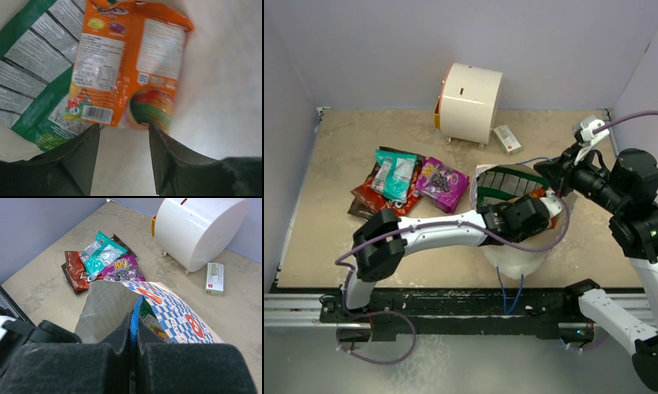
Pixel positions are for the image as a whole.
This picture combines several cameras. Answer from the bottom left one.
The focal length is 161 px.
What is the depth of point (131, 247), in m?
0.710
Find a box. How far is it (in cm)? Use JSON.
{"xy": [215, 278], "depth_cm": 54.5}
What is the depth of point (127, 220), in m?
0.802
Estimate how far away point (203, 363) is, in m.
0.032
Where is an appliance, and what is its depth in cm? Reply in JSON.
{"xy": [196, 226], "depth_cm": 41.6}
